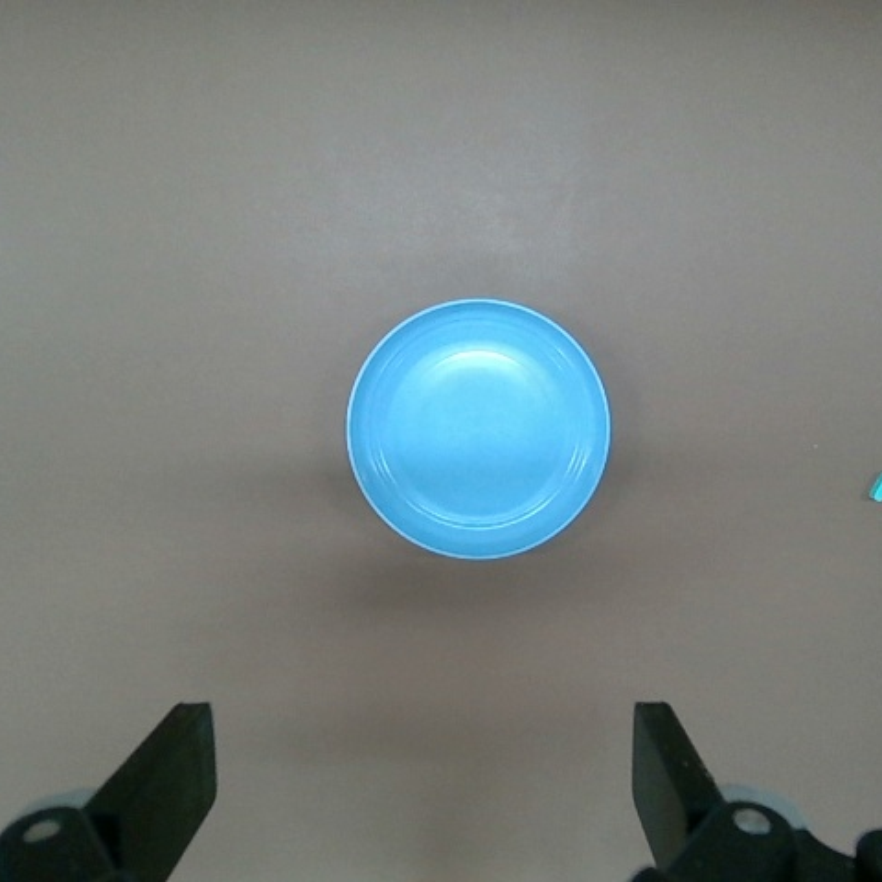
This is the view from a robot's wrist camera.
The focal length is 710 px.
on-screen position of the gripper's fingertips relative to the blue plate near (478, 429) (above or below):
Below.
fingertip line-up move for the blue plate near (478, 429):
2 centimetres right and 4 centimetres up.
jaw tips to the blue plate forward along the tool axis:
39 centimetres.
